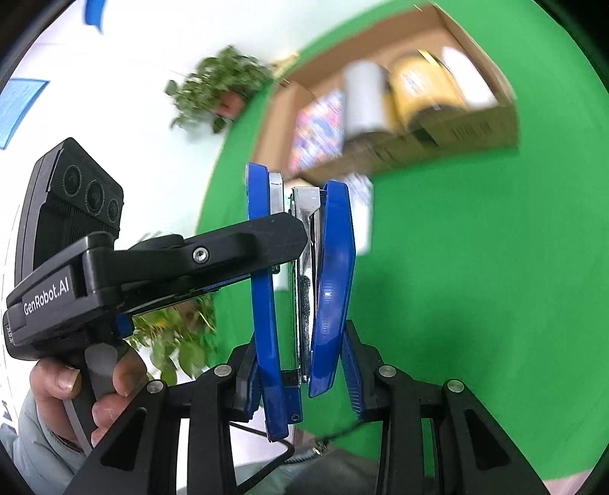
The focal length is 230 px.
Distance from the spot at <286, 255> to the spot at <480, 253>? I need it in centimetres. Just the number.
22

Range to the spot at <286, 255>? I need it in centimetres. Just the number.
8

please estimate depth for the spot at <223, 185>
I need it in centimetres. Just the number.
82

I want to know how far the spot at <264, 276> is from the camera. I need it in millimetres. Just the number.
88

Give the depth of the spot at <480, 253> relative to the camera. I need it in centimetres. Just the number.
20

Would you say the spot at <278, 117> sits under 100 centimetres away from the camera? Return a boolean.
true

